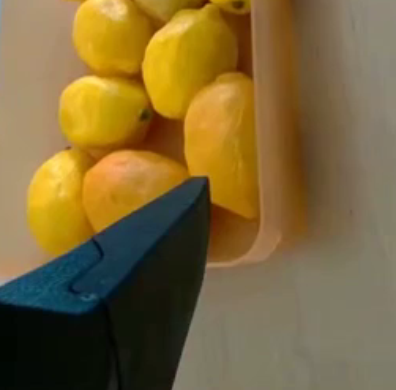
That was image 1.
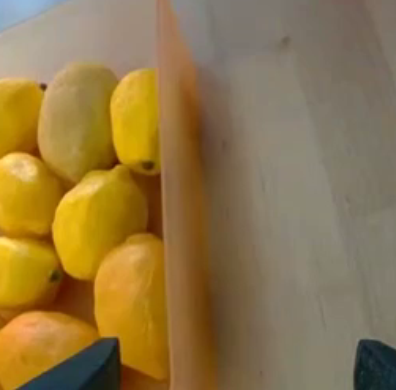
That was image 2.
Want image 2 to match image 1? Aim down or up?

Down.

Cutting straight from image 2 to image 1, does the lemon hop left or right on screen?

Right.

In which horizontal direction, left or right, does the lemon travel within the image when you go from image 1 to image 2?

Left.

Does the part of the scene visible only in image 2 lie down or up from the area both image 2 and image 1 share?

Up.

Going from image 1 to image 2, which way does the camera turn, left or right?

Right.

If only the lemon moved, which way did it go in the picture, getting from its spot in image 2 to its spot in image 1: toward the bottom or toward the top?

Toward the top.

